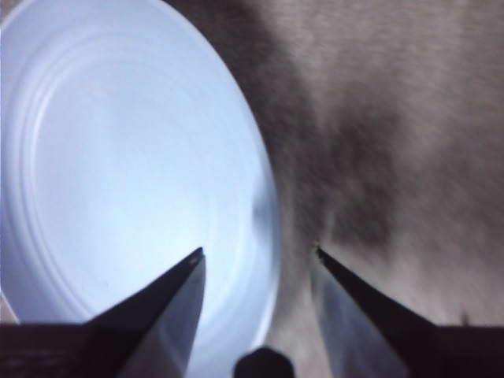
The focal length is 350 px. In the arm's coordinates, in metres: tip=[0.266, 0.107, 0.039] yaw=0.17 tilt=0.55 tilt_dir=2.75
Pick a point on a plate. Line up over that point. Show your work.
Plate: pixel (135, 164)
Where the gripper would land: (294, 252)
Gap right in the picture ≈ -0.079 m
Gap up in the picture ≈ 0.036 m
Picture right, in the arm's axes = (cos(yaw), sin(yaw)) = (cos(0.17), sin(0.17)) = (0.986, 0.169)
Picture up, in the arm's axes = (-sin(yaw), cos(yaw)) = (-0.169, 0.986)
Move = gap right × picture right + gap up × picture up = -0.079 × (0.986, 0.169) + 0.036 × (-0.169, 0.986) = (-0.084, 0.022) m
Goal = tip + move = (0.266, 0.107) + (-0.084, 0.022) = (0.182, 0.129) m
Distance to move = √((-0.084)² + 0.022²) = 0.087 m
Already lined up (within 0.02 m)? 0.087 ≥ 0.02, so no
